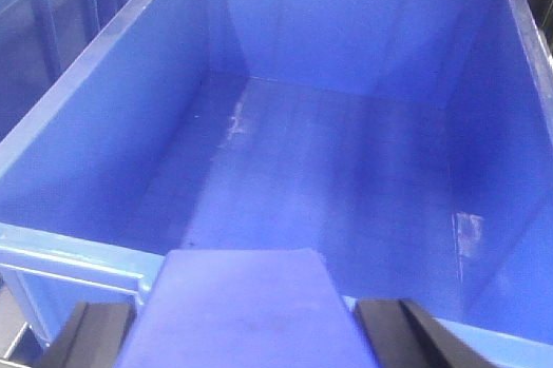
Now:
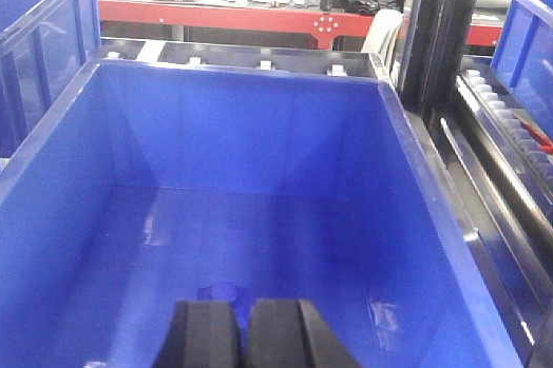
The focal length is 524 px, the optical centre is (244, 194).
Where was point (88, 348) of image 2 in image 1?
[172, 214]
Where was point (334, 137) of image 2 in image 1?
[442, 36]
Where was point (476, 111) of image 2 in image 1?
out of view
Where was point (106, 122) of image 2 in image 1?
[204, 2]
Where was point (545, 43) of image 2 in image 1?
out of view
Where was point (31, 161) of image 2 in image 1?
[133, 22]
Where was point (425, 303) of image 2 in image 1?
[520, 203]
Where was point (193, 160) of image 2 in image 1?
[288, 51]
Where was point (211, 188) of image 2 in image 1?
[302, 82]
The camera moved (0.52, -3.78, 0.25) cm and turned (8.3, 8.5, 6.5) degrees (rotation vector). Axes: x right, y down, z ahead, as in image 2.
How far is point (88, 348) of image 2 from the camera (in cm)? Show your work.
Same point in image 1: (172, 214)
Lens distortion: small
Corrected for the turn = (172, 214) rotated by (-8.3, -8.5, -6.5) degrees = (96, 306)
Disparity in y = 306 - 348 = -42 px
Pixels from centre = 306 - 194 = 112 px
Depth = (focal length * move down - pixels from centre * move ahead) / disparity = (524 * (-3.78) - 112 * 0.25) / (-42) = (-1980.72 - 28) / (-42) = -2008.72 / (-42) = 47.8 cm
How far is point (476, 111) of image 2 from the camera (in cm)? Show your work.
Same point in image 1: out of view, so can't triangulate
Estimated depth: about 88.3 cm
